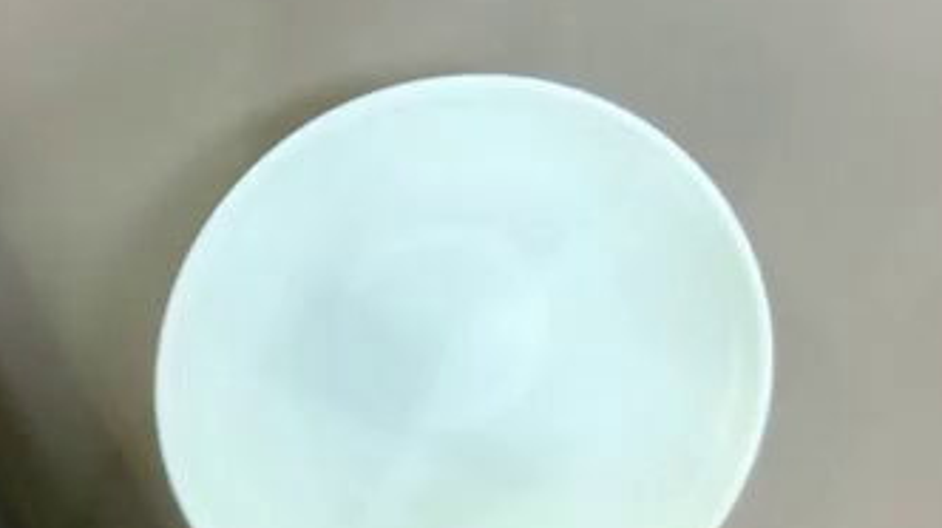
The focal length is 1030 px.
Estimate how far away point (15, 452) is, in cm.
22.1
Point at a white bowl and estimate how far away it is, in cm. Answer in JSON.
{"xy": [463, 367], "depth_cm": 18.6}
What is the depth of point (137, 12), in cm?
20.1
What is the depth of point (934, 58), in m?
0.222
